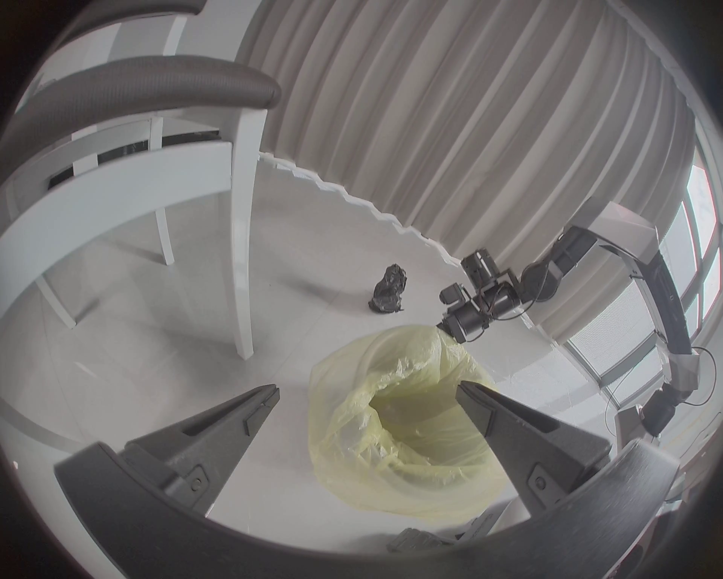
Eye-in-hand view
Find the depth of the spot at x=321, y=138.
1.05 meters
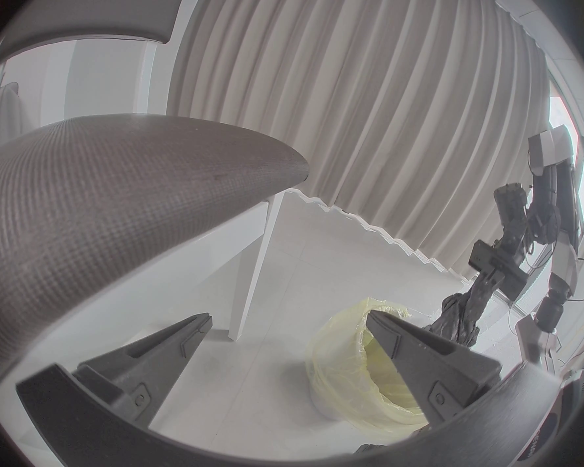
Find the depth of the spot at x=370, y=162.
1.05 meters
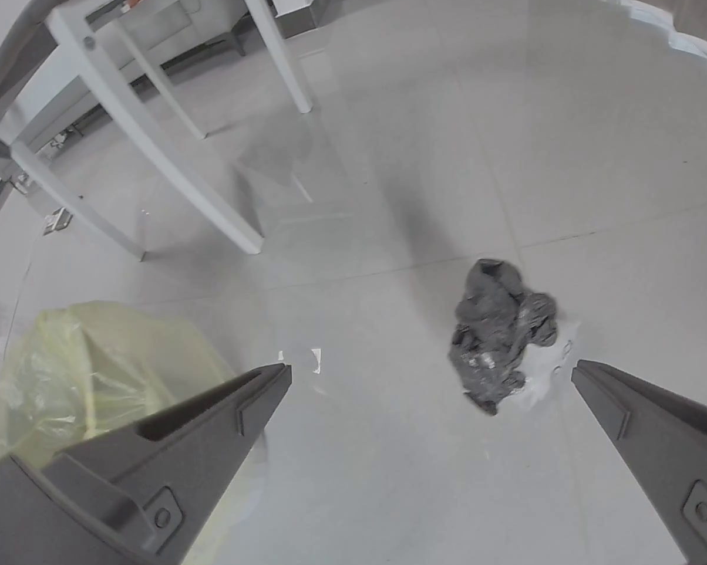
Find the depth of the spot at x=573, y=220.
0.27 meters
